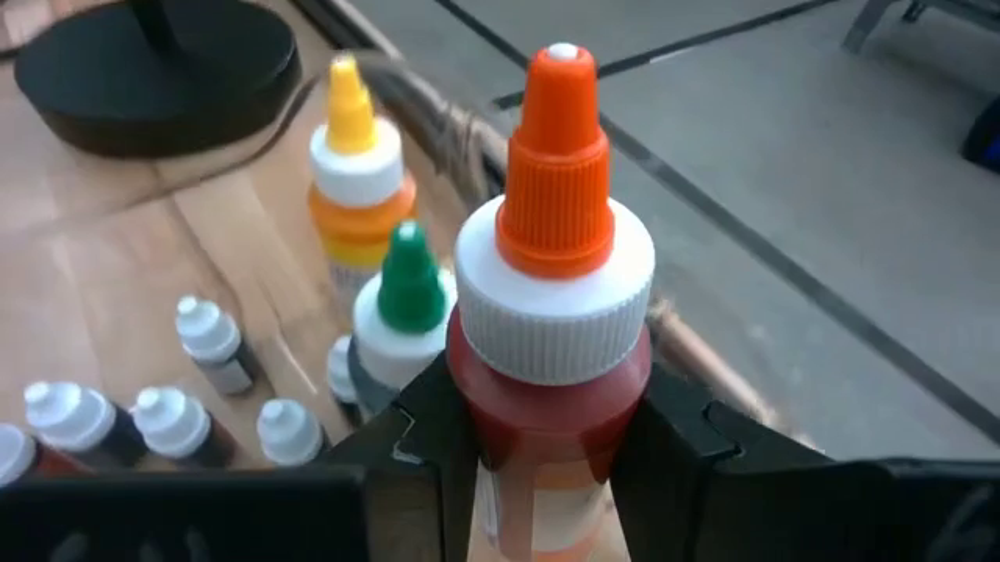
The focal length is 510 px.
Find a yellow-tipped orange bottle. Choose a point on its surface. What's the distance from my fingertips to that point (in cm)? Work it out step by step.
Where the fingertips would meet: pixel (547, 363), depth ≈ 10.9 cm
Yellow-tipped orange bottle: pixel (363, 194), depth ≈ 14.6 cm
Ahead = object depth − fingertip depth = 14.6 − 10.9 = 3.7 cm
Right of the fingertips ≈ -4.9 cm
Down from the fingertips ≈ -4.2 cm
Distance = √(ahead² + right² + down²) = √(3.7² + (-4.9)² + (-4.2)²) = 7.4 cm
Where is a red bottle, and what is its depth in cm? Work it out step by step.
Location: (547, 352)
Opposite edges: (459, 298), (644, 306)
Size in the image = √((644 − 459)² + (306 − 298)²) = 185 px
Physical size ≈ 2.6 cm
Depth = focal length × physical size ÷ size in the image = 510 × 2.6 ÷ 185 = 7.2 cm
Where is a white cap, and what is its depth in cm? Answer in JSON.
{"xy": [289, 431], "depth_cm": 14.9}
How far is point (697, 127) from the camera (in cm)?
183.4
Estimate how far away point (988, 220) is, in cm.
162.9
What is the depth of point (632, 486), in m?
0.081
